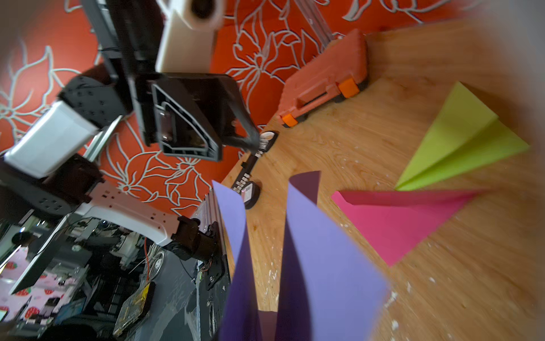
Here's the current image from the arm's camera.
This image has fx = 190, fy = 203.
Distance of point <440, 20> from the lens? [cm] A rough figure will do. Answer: roughly 42 cm
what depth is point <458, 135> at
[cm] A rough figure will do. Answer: roughly 27 cm
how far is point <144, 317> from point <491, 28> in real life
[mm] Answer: roughly 1155 mm
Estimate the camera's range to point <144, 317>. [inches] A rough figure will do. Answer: roughly 27 in
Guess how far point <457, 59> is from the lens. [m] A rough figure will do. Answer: roughly 0.33 m
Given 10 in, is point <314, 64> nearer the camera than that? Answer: no
